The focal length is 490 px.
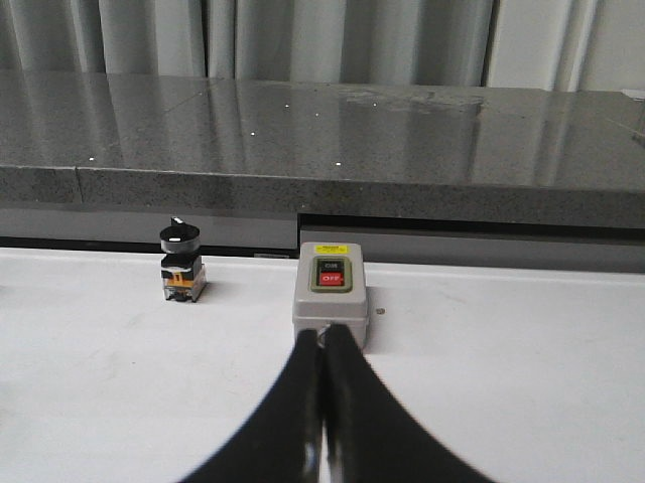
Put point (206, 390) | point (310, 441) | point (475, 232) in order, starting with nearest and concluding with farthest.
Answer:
point (310, 441), point (206, 390), point (475, 232)

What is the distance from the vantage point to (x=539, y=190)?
482 millimetres

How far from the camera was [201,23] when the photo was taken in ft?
3.42

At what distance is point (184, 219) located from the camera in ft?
1.72

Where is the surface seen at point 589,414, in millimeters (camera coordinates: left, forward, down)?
(-188, 349, 128)

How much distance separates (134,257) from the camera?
0.53 metres

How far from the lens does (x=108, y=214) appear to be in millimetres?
535

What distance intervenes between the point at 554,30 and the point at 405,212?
2.438 feet

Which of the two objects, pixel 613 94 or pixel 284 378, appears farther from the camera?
pixel 613 94

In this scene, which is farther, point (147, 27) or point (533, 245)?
point (147, 27)

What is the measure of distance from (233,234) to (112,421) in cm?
24.2

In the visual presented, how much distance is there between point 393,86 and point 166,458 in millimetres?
890

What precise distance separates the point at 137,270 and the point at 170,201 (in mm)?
78

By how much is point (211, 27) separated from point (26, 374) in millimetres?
855

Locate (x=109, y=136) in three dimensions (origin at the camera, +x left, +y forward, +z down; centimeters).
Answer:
(25.7, 61.2, -11.5)

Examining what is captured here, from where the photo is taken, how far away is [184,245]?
433 millimetres

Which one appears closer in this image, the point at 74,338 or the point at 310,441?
the point at 310,441

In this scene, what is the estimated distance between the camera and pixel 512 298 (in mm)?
478

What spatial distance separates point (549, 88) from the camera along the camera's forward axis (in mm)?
1041

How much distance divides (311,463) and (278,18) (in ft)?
3.67

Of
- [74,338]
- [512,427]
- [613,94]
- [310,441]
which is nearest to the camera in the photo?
[310,441]

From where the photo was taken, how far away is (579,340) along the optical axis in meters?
0.42

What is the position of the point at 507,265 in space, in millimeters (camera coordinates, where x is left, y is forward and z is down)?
(-201, 534, 38)
